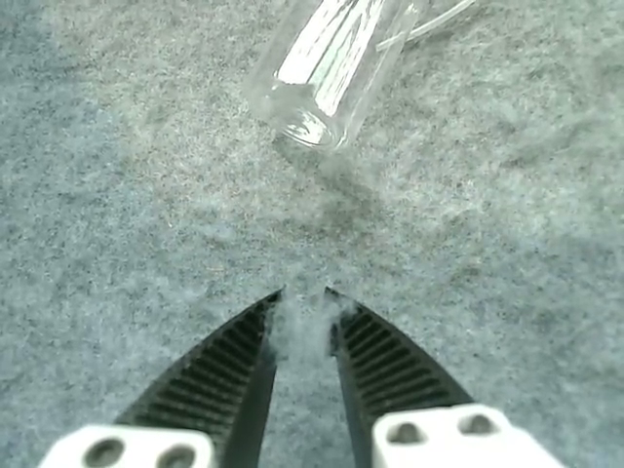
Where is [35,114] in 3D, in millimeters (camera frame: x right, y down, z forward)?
(-123, -53, 195)

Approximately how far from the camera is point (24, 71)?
0.202 metres

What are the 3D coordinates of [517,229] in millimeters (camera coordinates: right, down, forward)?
(70, -1, 151)

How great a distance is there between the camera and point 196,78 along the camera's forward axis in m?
0.187

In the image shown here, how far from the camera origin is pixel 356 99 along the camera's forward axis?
17.3cm

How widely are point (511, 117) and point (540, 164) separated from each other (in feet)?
0.067

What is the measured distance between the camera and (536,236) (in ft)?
0.491

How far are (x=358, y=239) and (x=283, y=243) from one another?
2.8cm

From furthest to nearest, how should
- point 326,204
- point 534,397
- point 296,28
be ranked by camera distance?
point 296,28
point 326,204
point 534,397

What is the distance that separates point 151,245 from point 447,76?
0.131 m

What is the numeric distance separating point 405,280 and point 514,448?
0.083m

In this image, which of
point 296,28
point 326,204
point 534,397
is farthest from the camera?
point 296,28

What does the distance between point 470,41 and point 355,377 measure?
0.459 feet

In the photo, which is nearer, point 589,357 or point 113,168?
point 589,357

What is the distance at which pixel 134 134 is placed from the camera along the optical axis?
0.607 ft

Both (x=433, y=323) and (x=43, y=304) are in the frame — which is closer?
(x=433, y=323)

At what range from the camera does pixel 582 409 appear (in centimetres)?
13.5

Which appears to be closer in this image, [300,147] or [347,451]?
[347,451]

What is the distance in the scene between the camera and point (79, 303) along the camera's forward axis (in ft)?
0.553

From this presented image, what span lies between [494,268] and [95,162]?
0.162 metres

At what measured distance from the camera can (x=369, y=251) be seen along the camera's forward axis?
0.157 m

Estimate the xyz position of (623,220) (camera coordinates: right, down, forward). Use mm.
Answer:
(104, -4, 147)

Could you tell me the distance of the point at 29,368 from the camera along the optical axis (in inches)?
6.48
